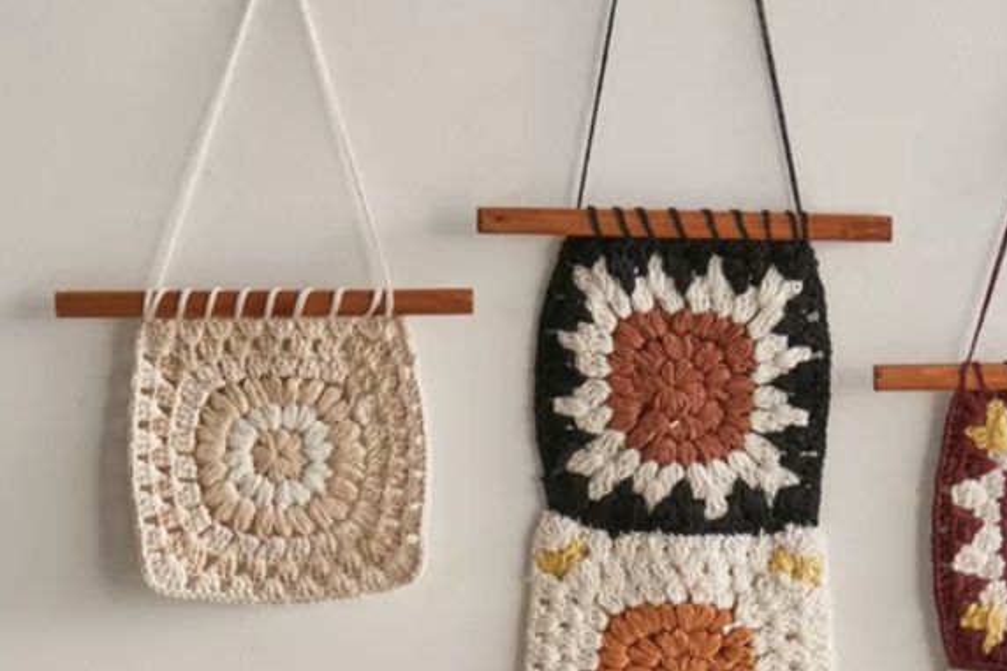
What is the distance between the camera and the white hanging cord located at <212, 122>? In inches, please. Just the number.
69.7
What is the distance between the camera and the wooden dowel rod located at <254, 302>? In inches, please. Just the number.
69.2
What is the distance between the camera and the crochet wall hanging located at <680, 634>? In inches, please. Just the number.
68.9
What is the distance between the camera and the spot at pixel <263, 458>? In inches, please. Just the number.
69.2
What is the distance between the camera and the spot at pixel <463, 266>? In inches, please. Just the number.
69.6
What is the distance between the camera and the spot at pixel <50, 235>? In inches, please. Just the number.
69.8
